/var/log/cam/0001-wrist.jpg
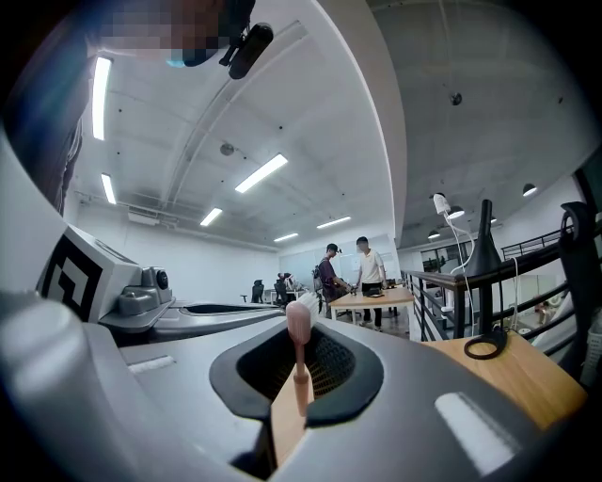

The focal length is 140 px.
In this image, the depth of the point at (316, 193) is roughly 4.3 m.
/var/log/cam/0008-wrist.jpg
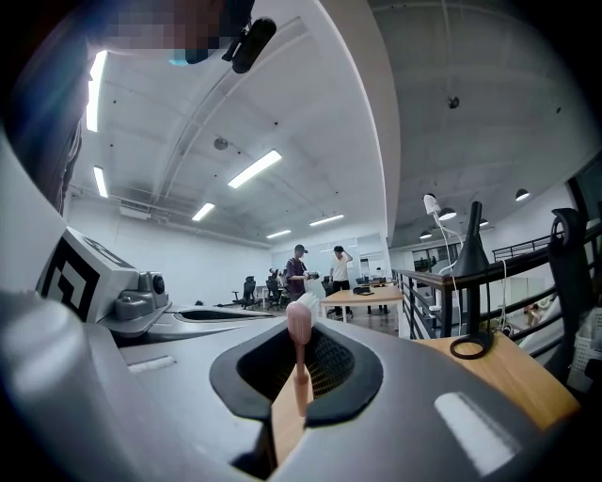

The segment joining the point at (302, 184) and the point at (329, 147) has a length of 1.5 m.
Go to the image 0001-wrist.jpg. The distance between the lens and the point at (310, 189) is 4.0 m.
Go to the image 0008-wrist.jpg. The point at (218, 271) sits 4.9 m from the camera.
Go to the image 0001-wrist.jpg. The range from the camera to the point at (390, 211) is 4.7 m.
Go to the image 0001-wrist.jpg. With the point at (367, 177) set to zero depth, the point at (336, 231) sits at 2.0 m.
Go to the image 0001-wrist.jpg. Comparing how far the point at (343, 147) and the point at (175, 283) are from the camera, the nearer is the point at (343, 147).
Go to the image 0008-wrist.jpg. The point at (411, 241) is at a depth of 5.2 m.
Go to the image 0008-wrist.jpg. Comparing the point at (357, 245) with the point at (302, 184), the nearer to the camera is the point at (302, 184).
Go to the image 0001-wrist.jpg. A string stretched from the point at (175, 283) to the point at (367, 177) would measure 6.8 m.
